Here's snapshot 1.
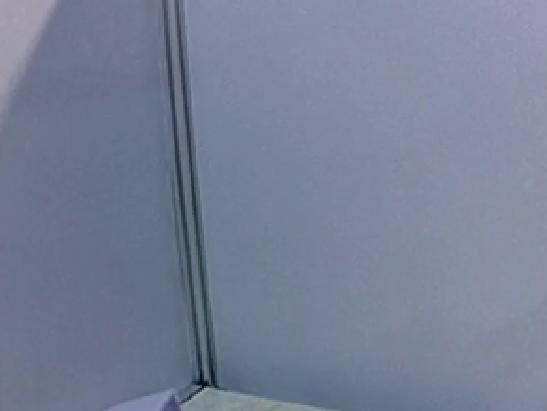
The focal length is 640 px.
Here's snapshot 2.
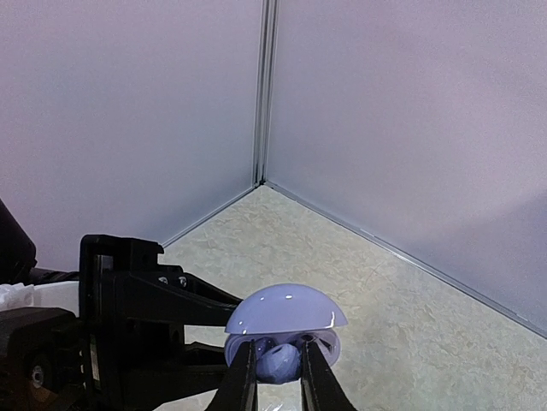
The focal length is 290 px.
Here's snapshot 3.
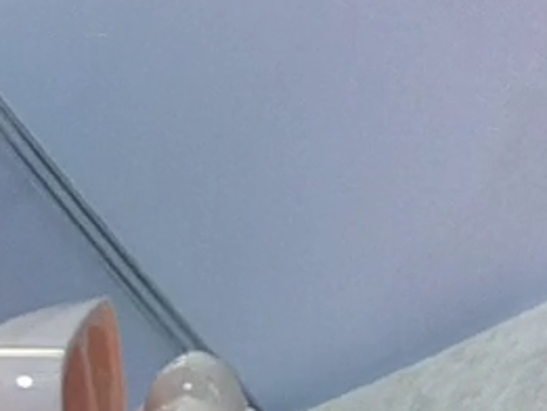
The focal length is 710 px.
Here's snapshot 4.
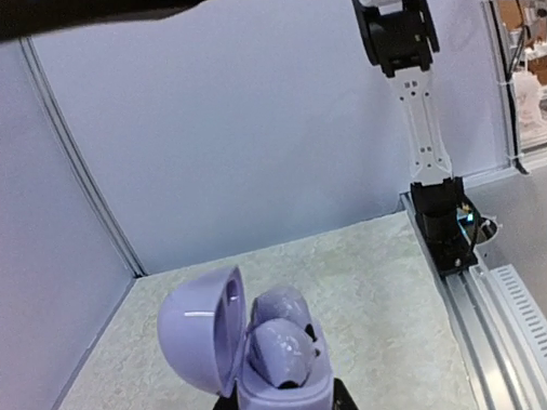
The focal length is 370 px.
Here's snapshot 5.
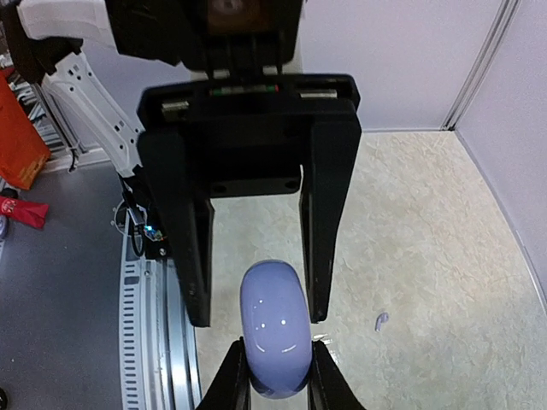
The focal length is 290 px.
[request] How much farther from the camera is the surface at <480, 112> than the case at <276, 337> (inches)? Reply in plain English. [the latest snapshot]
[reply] The camera's distance to the surface at <480, 112> is greater than its distance to the case at <276, 337> by 21.4 inches.
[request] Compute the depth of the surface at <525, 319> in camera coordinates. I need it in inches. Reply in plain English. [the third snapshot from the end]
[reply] The surface at <525, 319> appears at a camera distance of 31.4 inches.
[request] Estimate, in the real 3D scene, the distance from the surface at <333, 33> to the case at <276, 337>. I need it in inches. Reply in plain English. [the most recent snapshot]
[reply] Going straight from the surface at <333, 33> to the case at <276, 337> covers 22.4 inches.
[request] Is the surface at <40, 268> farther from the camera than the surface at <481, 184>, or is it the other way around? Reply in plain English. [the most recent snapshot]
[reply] Between the surface at <40, 268> and the surface at <481, 184>, the one lying at greater depth is the surface at <481, 184>.
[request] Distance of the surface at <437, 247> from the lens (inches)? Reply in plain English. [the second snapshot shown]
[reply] The estimated depth of the surface at <437, 247> from the camera is 25.9 inches.
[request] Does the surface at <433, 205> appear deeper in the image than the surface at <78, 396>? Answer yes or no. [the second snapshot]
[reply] yes
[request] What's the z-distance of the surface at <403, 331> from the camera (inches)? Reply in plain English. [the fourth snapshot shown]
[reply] The surface at <403, 331> appears at a camera distance of 18.7 inches.
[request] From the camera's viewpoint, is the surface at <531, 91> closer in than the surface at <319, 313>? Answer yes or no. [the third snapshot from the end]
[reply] yes
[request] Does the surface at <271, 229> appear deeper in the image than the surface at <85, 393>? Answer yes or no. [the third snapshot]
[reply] yes
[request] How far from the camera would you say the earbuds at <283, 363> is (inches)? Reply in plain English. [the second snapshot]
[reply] The distance from the camera to the earbuds at <283, 363> is 3.3 inches.
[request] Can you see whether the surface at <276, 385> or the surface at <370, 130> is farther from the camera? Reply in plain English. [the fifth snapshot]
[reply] Of the surface at <276, 385> and the surface at <370, 130>, the more remote from the camera is the surface at <370, 130>.
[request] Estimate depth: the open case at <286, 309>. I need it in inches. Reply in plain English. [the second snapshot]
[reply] From where the picture was taken, the open case at <286, 309> is about 3.8 inches away.
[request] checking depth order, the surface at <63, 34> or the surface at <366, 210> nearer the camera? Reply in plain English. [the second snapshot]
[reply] Of the surface at <63, 34> and the surface at <366, 210>, the one in front from the camera's view is the surface at <63, 34>.
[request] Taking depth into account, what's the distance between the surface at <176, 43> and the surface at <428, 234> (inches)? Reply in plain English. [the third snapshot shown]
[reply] A string stretched from the surface at <176, 43> to the surface at <428, 234> would measure 15.3 inches.
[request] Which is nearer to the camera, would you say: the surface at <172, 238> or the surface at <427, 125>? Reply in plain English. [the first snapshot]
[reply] Of the surface at <427, 125> and the surface at <172, 238>, the one nearer the lens is the surface at <427, 125>.
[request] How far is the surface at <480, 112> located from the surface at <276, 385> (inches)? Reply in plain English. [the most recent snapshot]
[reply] As the crow flies, the surface at <480, 112> to the surface at <276, 385> is 32.7 inches.
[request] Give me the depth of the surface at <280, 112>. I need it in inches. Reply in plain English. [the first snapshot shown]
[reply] The depth at the surface at <280, 112> is 36.7 inches.
